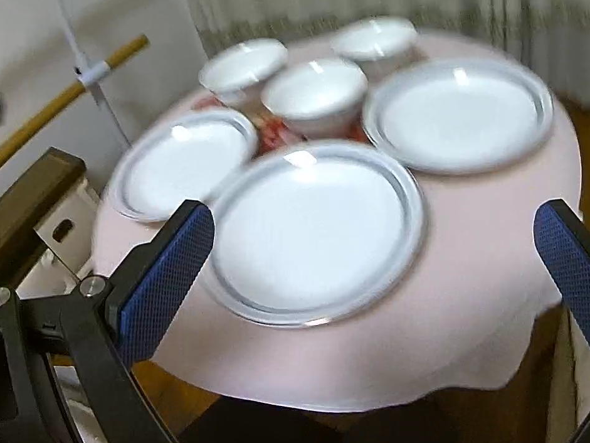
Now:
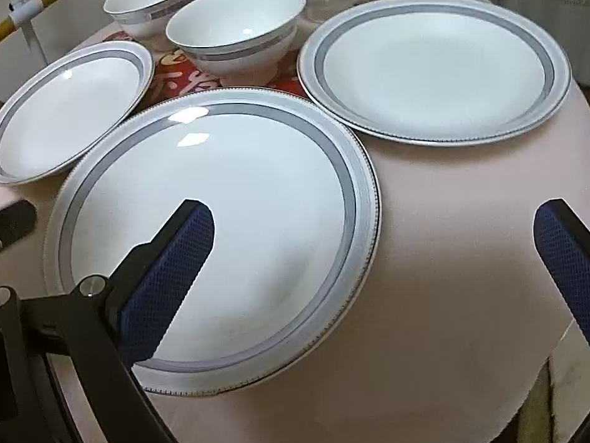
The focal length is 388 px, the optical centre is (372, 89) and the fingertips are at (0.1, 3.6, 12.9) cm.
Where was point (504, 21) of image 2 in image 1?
[509, 72]
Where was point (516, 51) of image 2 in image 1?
[517, 94]
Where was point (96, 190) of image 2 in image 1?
[234, 219]
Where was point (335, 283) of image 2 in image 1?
[391, 273]
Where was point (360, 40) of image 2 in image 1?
[406, 100]
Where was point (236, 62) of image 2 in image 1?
[320, 123]
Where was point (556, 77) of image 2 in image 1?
[544, 111]
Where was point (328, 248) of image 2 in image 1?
[392, 246]
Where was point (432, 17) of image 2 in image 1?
[458, 75]
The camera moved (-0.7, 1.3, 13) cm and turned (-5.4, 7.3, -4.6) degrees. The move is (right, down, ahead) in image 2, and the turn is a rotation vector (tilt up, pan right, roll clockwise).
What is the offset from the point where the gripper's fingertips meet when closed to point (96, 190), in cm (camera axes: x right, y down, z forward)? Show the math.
Same point in image 1: (234, 219)
Lens distortion: too large to triangulate
Estimated depth ≈ 19.9 cm
Right of the camera ≈ -18.0 cm
Down from the camera ≈ 6.5 cm
Offset = (right, down, depth) - fingertips = (-18.0, 6.5, 19.9) - (0.1, 3.6, 12.9) = (-18.1, 2.9, 7.0) cm
Would the fingertips close on that exact spot? no
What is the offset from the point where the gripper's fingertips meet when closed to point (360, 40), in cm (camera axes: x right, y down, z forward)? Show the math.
Same point in image 1: (406, 100)
Lens distortion: small
With the camera's turn undone = (406, 100) rotated by (5.4, -7.3, 4.6) degrees = (357, 64)
Parallax in y = 64 - 40 = 24 px
Pixels from centre = 64 - 89 = -25 px
Depth = (focal length × move down - pixels from centre × move ahead) / parallax = (388 × 1.3 - (-25) × 13) / 24 = (504.4 - (-325)) / 24 = 829.4 / 24 = 34.6 cm
Right of the camera = (x - centre x) × depth / focal length = (360 - 372) × 34.6 / 388 = -1.1 cm
Down from the camera = (y - centre y) × depth / focal length = (40 - 89) × 34.6 / 388 = -4.4 cm
Offset = (right, down, depth) - fingertips = (-1.1, -4.4, 34.6) - (0.1, 3.6, 12.9) = (-1.2, -8.0, 21.7) cm
Would the fingertips close on that exact spot? no
